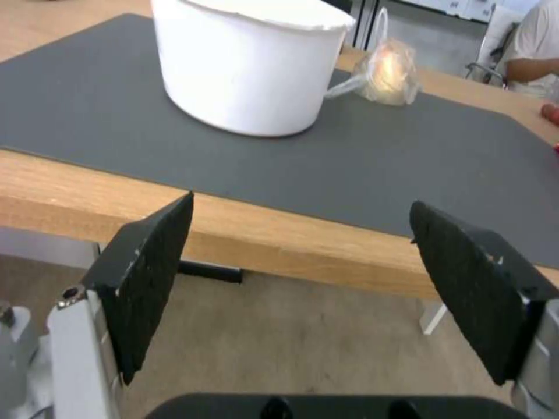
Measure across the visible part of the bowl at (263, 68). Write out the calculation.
True size ≈ 18.5 cm
Endpoints: (161, 68), (333, 68)
Size in the image = 333 − 161 = 172 px
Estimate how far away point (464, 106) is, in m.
0.56
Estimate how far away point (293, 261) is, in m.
0.21
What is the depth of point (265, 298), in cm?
114.2
